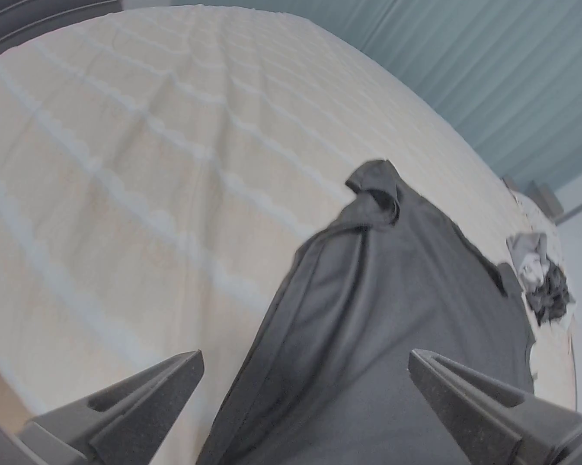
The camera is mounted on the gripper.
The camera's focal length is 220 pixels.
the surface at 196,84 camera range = 24.5 cm
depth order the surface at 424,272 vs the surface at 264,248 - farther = the surface at 424,272
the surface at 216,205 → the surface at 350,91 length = 45.6 cm
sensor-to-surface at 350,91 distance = 45.7 cm
